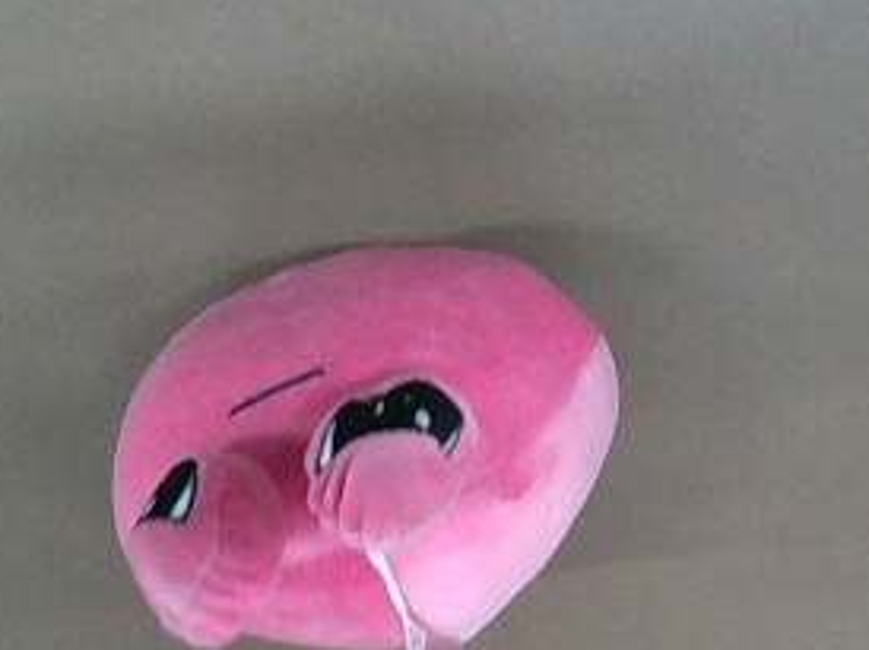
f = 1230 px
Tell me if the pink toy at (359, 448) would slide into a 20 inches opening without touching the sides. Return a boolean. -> true
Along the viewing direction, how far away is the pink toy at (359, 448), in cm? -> Around 33.9 centimeters.
